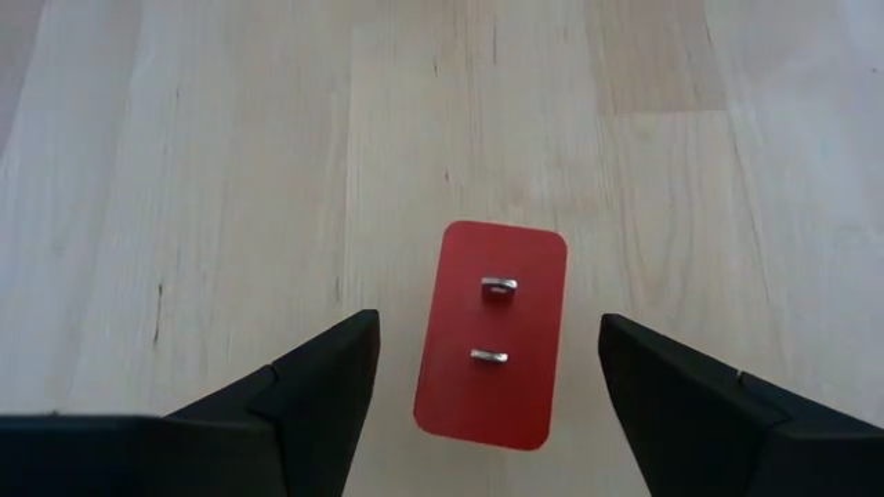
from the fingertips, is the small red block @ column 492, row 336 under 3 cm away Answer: yes
